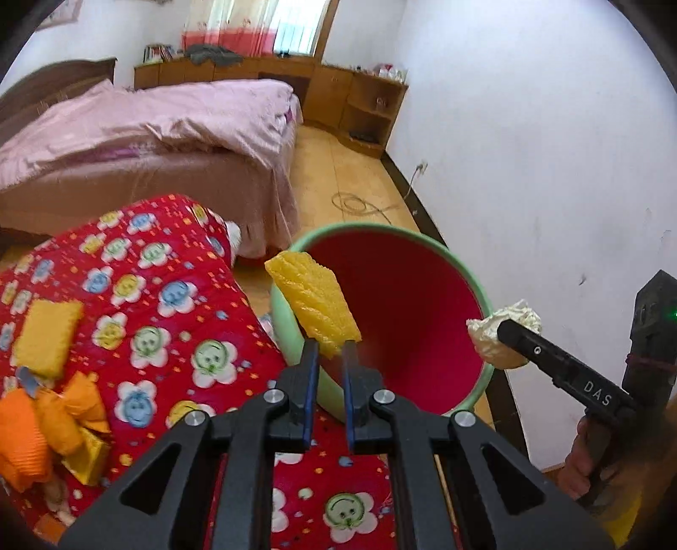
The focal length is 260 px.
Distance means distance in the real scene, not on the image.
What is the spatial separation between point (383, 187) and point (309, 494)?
196.3 cm

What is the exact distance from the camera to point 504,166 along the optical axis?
0.857 m

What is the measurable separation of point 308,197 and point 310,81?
1836mm

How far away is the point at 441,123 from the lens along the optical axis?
51.80 inches

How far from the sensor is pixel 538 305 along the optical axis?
0.699 meters

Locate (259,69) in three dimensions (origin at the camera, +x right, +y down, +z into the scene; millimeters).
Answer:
(-836, -2316, 2078)

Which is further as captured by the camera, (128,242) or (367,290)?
(367,290)

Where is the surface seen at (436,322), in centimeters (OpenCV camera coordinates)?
(14.2, 6.0, 34.5)

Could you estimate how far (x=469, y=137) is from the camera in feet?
3.538

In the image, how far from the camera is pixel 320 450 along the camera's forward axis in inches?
5.85

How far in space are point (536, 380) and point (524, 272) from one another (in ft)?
1.310

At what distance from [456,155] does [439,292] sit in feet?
4.042

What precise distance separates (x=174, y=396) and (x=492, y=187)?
1236mm

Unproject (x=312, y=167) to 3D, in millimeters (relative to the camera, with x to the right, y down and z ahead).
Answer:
(-171, -838, 1807)

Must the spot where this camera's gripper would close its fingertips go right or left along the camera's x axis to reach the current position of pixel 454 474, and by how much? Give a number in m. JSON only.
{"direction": "right", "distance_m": 0.032}

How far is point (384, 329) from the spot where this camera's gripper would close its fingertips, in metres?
0.307

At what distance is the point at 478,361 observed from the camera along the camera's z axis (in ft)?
0.799

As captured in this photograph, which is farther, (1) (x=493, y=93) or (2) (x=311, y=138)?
(2) (x=311, y=138)

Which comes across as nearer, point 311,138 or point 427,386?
point 427,386

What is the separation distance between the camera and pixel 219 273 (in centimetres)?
23.6

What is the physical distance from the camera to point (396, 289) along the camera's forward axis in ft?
1.210

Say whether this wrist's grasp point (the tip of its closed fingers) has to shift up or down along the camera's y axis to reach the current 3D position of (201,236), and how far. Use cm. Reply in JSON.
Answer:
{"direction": "up", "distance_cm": 8.4}

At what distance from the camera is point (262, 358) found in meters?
0.183

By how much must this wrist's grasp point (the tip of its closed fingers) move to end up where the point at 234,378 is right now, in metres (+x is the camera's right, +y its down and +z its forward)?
(-0.073, 0.036, 0.038)

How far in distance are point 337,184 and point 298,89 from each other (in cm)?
164.9

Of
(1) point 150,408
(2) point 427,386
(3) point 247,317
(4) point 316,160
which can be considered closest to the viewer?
(1) point 150,408

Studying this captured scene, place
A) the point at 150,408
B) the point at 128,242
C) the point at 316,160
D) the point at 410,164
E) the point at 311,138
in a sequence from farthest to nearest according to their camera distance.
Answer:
the point at 311,138 → the point at 316,160 → the point at 410,164 → the point at 128,242 → the point at 150,408
